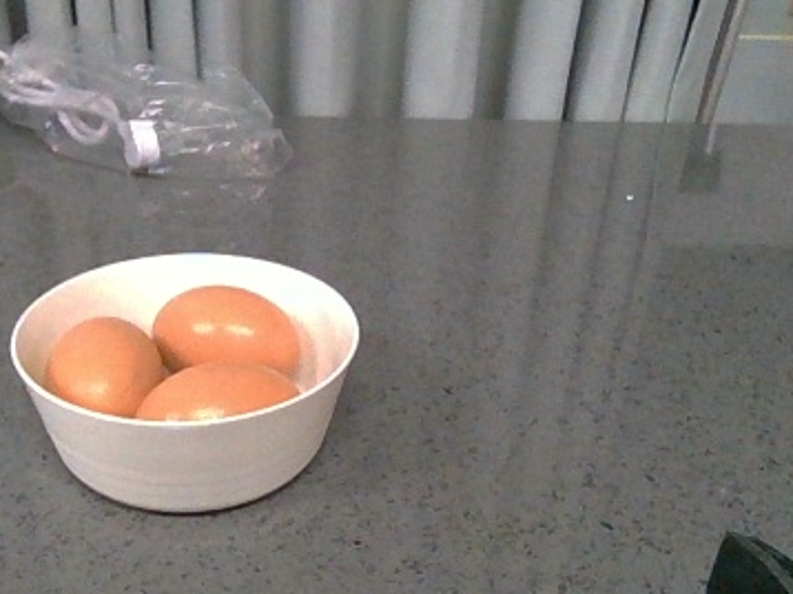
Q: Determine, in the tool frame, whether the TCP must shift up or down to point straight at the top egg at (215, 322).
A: down
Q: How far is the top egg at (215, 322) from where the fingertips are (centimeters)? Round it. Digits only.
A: 23
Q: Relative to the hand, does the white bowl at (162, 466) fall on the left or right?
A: left
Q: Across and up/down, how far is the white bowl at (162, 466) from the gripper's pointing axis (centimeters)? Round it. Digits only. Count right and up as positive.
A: [-4, -9]
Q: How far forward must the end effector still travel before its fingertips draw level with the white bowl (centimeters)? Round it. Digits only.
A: 14
